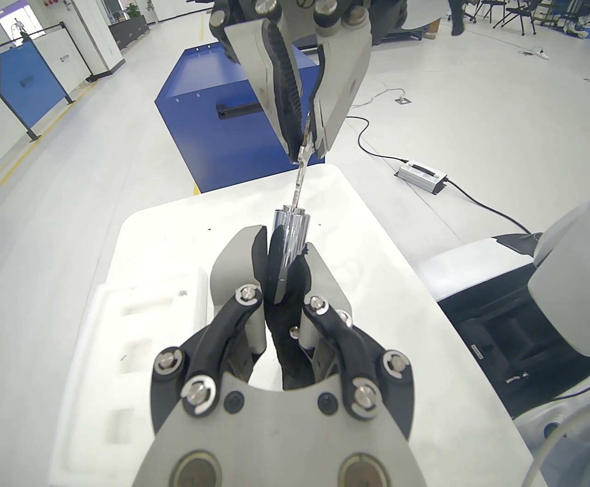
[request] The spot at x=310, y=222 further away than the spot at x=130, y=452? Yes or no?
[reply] Yes
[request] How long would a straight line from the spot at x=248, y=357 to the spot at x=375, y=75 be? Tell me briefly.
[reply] approx 137.4 inches
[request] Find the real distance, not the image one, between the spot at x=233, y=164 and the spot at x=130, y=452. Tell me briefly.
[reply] 24.3 inches or so.
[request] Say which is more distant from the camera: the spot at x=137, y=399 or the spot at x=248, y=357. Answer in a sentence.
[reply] The spot at x=137, y=399 lies farther out.
